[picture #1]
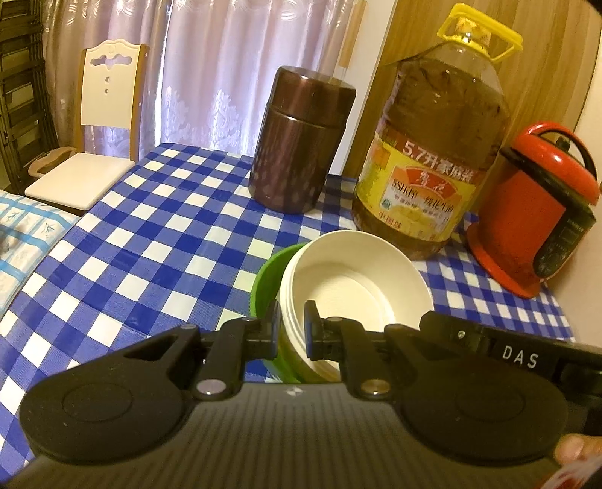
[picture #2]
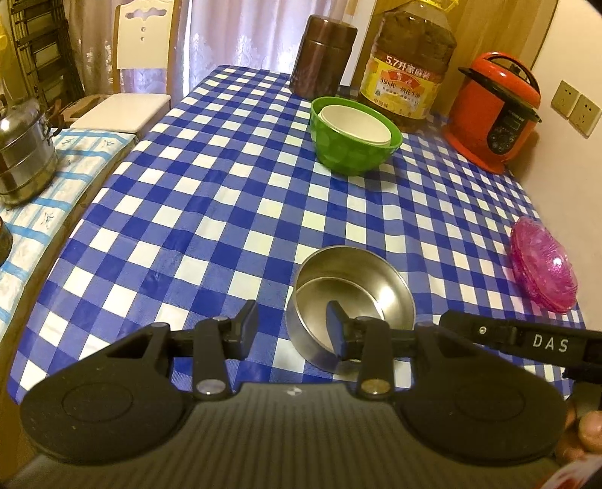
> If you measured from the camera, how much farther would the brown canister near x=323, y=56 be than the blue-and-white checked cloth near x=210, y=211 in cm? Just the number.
18.7
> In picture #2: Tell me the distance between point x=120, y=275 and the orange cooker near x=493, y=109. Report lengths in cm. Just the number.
71.2
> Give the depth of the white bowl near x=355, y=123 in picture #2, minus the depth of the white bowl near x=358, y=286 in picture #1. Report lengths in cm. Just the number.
21.0
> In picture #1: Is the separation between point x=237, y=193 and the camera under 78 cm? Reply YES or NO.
YES.
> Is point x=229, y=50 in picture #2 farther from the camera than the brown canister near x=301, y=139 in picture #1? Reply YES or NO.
YES.
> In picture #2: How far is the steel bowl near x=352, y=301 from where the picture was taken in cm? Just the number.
27.1
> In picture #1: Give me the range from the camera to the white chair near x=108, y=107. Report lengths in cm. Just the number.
92.2
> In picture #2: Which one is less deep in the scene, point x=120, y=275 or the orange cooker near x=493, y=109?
point x=120, y=275
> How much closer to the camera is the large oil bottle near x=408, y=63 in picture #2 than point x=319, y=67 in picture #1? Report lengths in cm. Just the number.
64.8
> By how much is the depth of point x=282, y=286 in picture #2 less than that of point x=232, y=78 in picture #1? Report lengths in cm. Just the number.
86.7
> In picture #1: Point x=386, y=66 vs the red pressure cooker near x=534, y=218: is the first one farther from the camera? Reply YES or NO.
YES.
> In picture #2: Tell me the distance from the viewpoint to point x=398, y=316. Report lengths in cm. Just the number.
24.3
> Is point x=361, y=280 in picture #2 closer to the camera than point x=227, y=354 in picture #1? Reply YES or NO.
NO.
